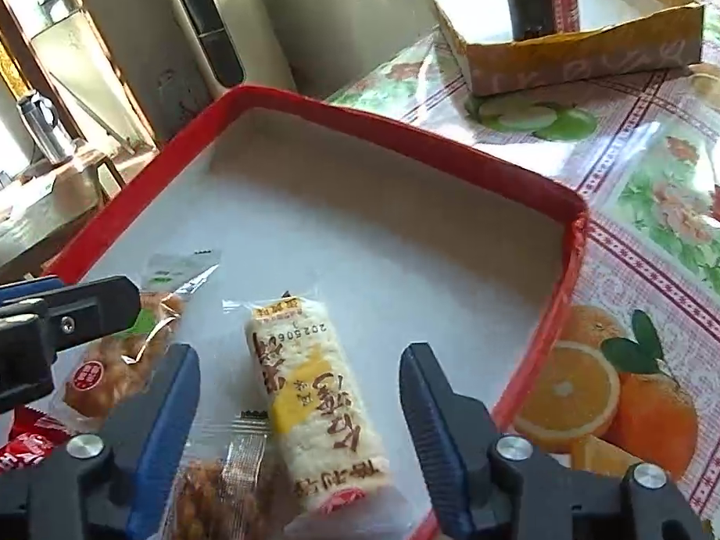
Prompt: In image terms, which way, left or right, should the gripper shift to go from the yellow cardboard box lid over to the small brown twist packet located at (216, 534)?
Response: Left.

Prompt: If I exchange the positions of the yellow-and-white rice cracker bar and the yellow cardboard box lid, which way does the yellow-and-white rice cracker bar travel in this photo, right or left?
Response: Right.

Prompt: If this photo were printed as a transparency, would the red-rimmed white tray located at (553, 323) appear on the left or right when viewed face-up?
Response: Right.

Prompt: Would the small brown twist packet located at (216, 534) get closer to the centre if the camera's view shifted right?
Response: No.

